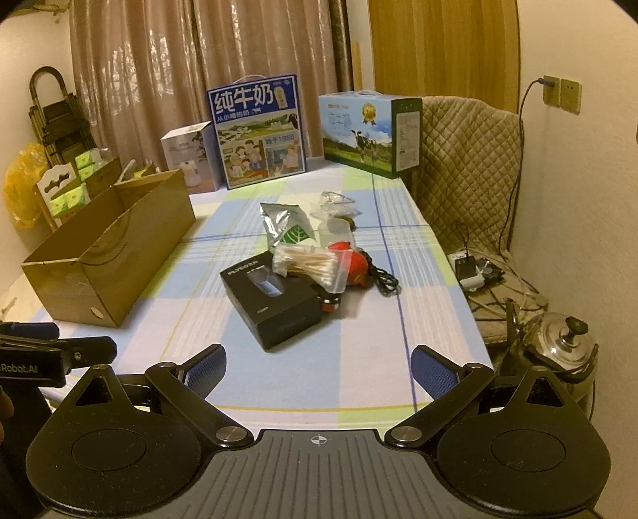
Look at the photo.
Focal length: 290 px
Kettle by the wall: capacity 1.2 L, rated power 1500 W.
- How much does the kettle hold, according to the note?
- 1.2 L
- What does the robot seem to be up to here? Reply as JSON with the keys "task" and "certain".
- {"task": "possibly picking up or tidying items on a cluttered table", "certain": false}
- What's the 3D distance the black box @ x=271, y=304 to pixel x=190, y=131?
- That's roughly 58.8 cm.
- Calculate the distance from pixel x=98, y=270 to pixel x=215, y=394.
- They're about 24.9 cm apart.
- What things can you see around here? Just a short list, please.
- Cardboard box, milk cartons, black box, cotton swabs, cables, kettle, chair, curtain
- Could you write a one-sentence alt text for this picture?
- A robot's black gripper faces a cluttered dining table covered with a plaid cloth, boxes and small household items.
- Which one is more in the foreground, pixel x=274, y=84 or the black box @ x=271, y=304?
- That would be the black box @ x=271, y=304.
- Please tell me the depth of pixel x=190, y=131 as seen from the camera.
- The camera is 65.6 cm from pixel x=190, y=131.
